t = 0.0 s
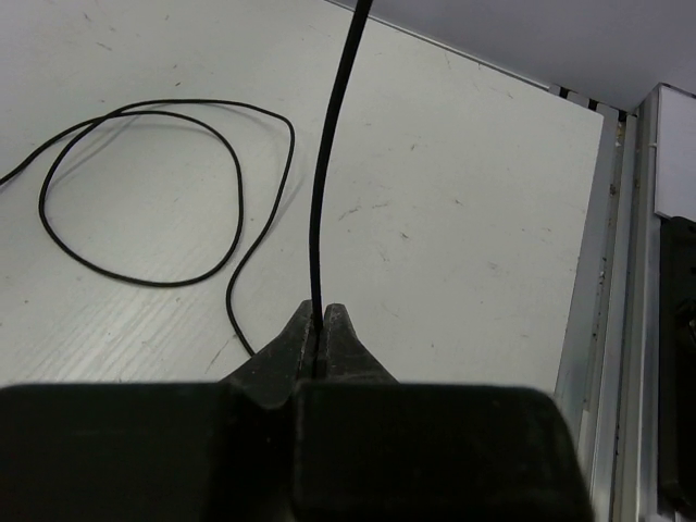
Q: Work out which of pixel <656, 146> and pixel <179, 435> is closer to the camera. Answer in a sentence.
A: Depth-wise, of pixel <656, 146> and pixel <179, 435>, the nearer is pixel <179, 435>.
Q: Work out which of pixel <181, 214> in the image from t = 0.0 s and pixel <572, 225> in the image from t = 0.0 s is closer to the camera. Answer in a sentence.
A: Of pixel <181, 214> in the image from t = 0.0 s and pixel <572, 225> in the image from t = 0.0 s, the lower depth value goes to pixel <181, 214> in the image from t = 0.0 s.
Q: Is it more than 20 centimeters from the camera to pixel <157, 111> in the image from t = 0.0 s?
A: yes
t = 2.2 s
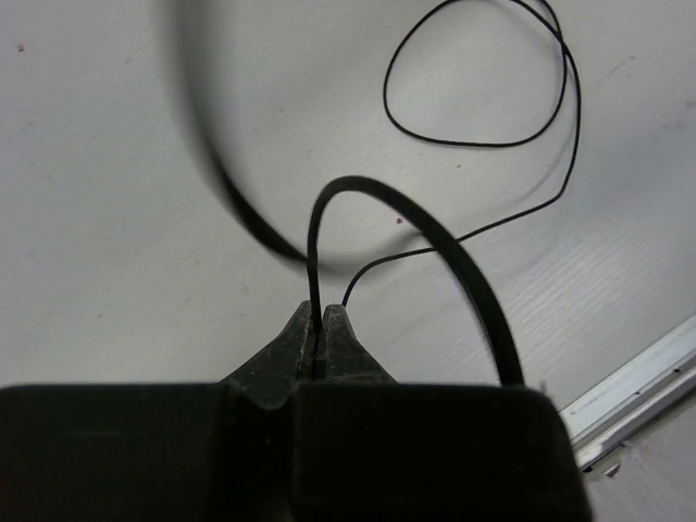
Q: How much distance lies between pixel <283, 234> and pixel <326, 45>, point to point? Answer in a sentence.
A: The straight-line distance between pixel <283, 234> and pixel <326, 45> is 14.7 centimeters.
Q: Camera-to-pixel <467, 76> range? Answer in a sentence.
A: Pixel <467, 76> has a depth from the camera of 30.3 centimeters.
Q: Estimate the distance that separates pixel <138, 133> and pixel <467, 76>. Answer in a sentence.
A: The segment joining pixel <138, 133> and pixel <467, 76> has a length of 25.8 centimeters.
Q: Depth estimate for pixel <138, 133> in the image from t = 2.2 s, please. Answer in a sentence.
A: Measured from the camera, pixel <138, 133> in the image from t = 2.2 s is 34.3 centimeters away.
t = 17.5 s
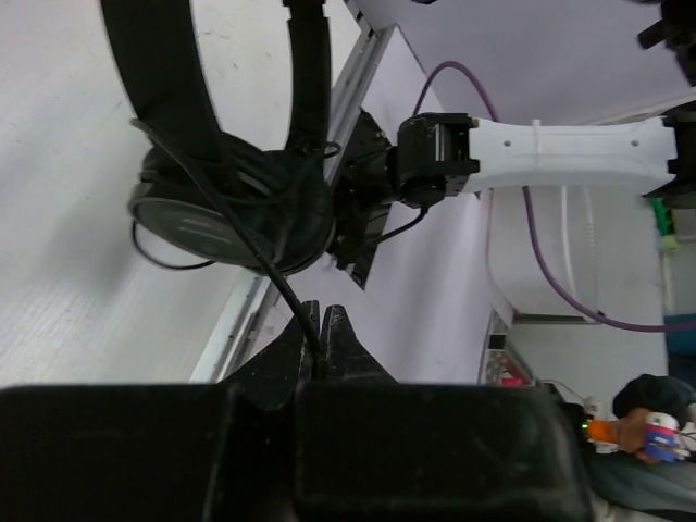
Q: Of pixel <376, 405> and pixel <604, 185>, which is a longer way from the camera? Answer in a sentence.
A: Comparing how far pixel <376, 405> and pixel <604, 185> are from the camera, the farther is pixel <604, 185>.
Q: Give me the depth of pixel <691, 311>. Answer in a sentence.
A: The distance between the lens and pixel <691, 311> is 214.0 centimeters.
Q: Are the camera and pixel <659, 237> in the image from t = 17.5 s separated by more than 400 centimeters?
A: no
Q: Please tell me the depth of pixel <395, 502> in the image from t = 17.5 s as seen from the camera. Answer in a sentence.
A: Judging by eye, pixel <395, 502> in the image from t = 17.5 s is 2.9 centimeters from the camera.
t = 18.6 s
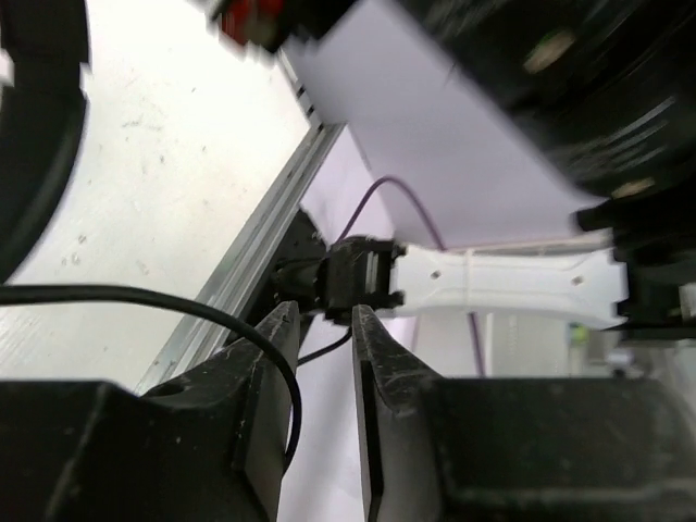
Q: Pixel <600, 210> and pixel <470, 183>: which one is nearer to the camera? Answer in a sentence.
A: Of pixel <470, 183> and pixel <600, 210>, the one nearer the lens is pixel <600, 210>.
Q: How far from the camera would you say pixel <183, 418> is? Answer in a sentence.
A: Relative to the camera, pixel <183, 418> sits at a depth of 4.6 centimeters.
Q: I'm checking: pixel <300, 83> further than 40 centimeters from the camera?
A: yes
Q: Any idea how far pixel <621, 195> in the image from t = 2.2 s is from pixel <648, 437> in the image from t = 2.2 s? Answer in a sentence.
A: Measured in 3D, the distance from pixel <621, 195> in the image from t = 2.2 s to pixel <648, 437> in the image from t = 2.2 s is 16.0 centimeters.
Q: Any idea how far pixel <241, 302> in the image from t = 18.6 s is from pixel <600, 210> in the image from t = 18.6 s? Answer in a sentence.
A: The estimated distance from pixel <600, 210> in the image from t = 18.6 s to pixel <241, 302> in the image from t = 18.6 s is 34.4 centimeters.
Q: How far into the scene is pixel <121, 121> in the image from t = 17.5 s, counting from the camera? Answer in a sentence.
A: In camera coordinates, pixel <121, 121> in the image from t = 17.5 s has a depth of 31.3 centimeters.
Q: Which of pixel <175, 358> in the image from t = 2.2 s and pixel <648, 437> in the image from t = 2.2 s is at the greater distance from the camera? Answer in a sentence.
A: Comparing pixel <175, 358> in the image from t = 2.2 s with pixel <648, 437> in the image from t = 2.2 s, the object at greater depth is pixel <175, 358> in the image from t = 2.2 s.
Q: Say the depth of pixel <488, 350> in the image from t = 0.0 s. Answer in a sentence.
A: Measured from the camera, pixel <488, 350> in the image from t = 0.0 s is 22.3 centimeters away.
